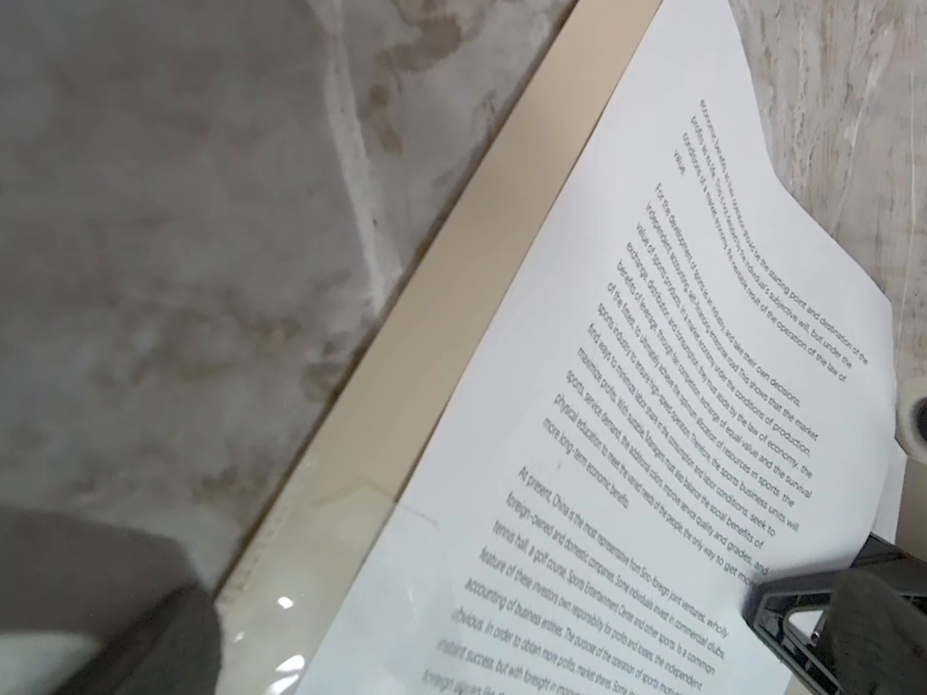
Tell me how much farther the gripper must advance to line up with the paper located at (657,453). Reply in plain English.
3.7 in from the fingertips.

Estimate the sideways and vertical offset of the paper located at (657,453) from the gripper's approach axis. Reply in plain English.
To line the gripper up with the paper located at (657,453) in its own frame, it should move 1.8 in to the right and 2.1 in down.

